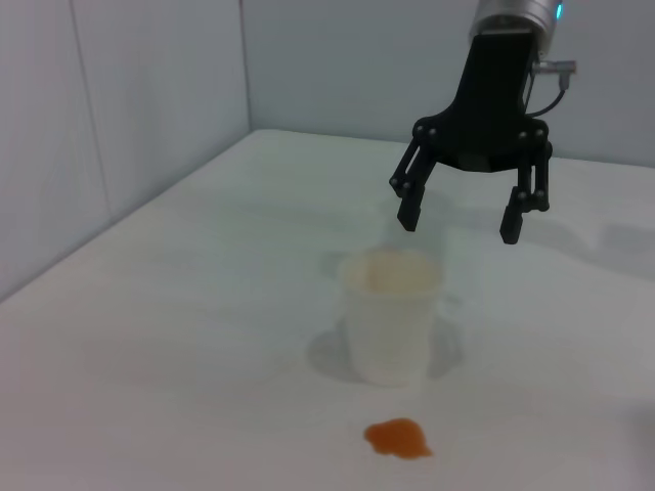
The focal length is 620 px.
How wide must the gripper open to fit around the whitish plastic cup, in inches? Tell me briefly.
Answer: Around 2.4in, I'd say.
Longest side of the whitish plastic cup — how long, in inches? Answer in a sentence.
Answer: I'd say 3.9in.
